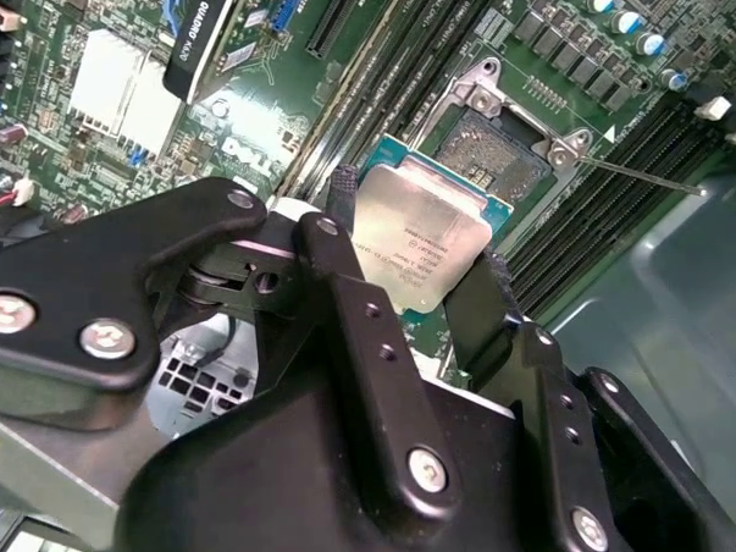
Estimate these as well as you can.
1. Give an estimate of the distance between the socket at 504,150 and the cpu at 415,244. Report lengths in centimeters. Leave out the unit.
10.7
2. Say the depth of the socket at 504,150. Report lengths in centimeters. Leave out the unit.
22.6
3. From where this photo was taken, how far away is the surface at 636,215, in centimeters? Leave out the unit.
23.9
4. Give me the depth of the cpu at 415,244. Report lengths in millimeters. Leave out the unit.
145
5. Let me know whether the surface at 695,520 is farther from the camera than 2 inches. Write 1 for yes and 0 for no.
1
